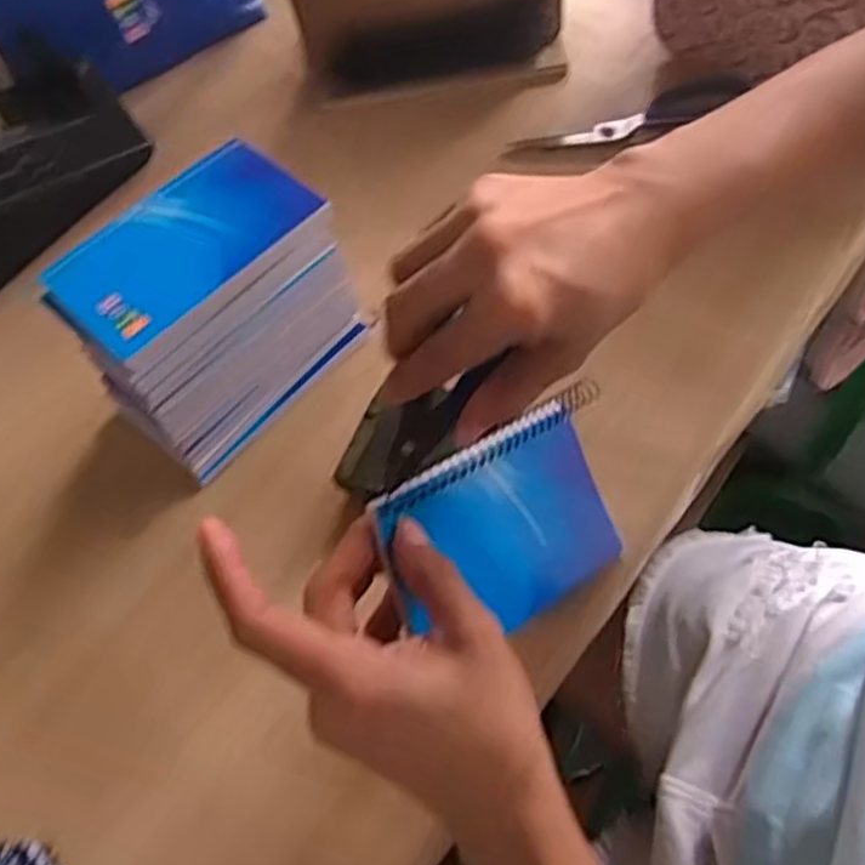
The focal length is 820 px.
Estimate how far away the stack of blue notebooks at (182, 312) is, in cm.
47.5
